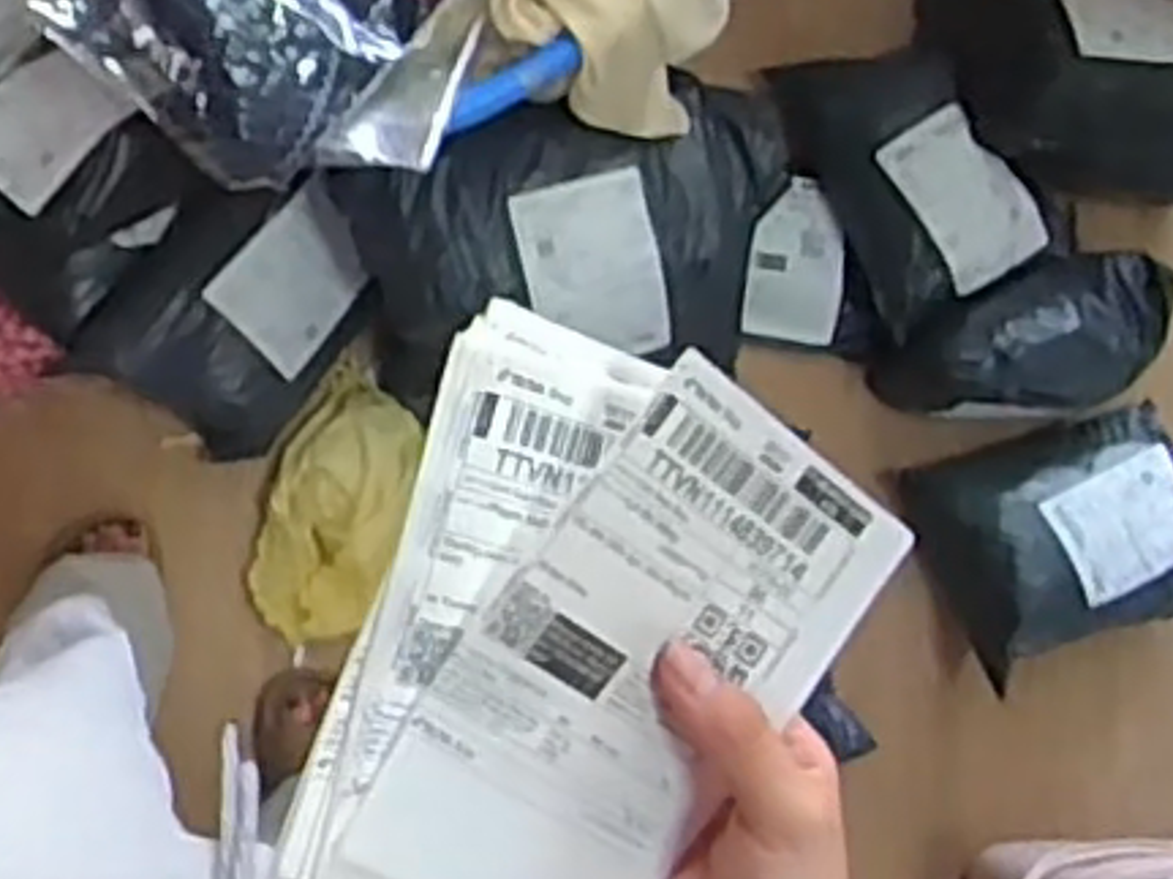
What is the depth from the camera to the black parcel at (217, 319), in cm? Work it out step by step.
Opposite edges: (323, 185), (161, 408)
True span across the line of sight: about 22.4 cm
Span in pixels = sqrt((323 - 161)^2 + (408 - 185)^2) = 276 px
Focal length: about 1530 px
Distance = focal length * true span / span in pixels = 1530 * 22.4 / 276 = 124.2 cm
